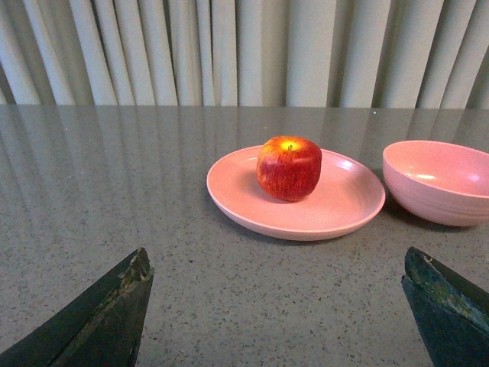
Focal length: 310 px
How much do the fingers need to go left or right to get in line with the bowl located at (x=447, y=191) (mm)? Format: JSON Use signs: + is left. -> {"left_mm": -173}
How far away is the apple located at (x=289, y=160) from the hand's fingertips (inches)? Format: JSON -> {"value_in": 8}
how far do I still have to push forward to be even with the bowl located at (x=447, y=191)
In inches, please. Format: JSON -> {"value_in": 6}
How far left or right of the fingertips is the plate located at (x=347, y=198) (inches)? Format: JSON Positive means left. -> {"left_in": -4}
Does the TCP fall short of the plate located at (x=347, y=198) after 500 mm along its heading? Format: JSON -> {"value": false}
